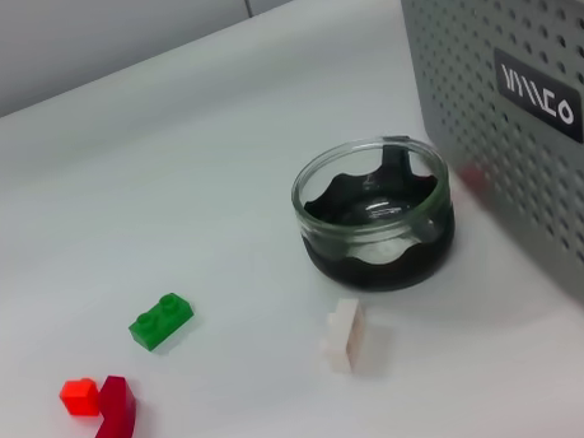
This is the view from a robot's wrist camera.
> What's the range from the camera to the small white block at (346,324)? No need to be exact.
about 35 cm
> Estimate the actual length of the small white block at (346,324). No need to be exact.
about 3 cm
